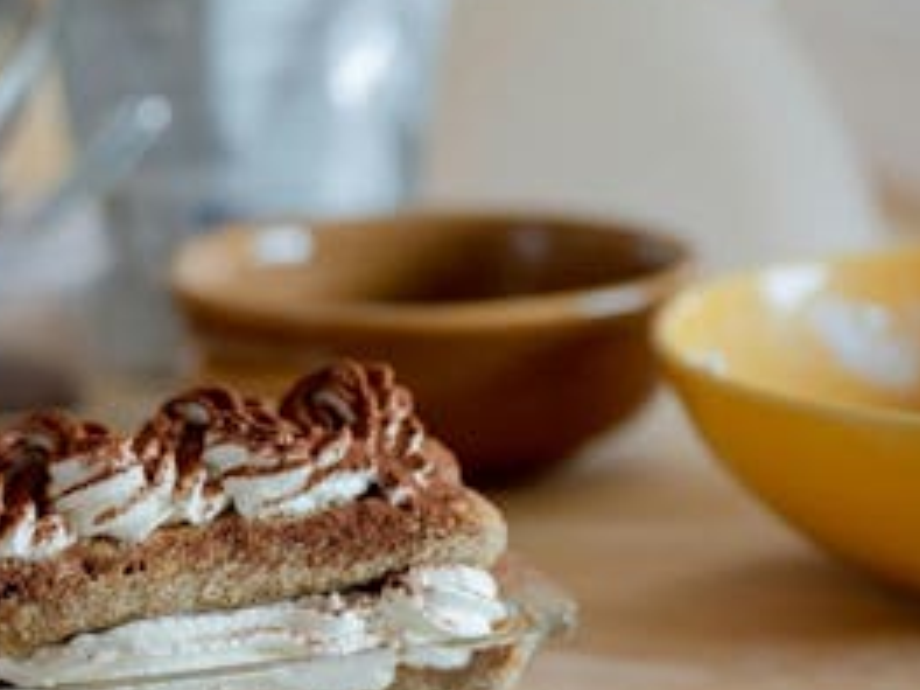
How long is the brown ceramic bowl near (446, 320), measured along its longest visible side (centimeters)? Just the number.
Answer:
11.6
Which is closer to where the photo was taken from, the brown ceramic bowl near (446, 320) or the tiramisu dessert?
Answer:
tiramisu dessert
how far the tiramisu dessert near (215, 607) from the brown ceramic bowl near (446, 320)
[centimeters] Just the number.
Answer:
21.0
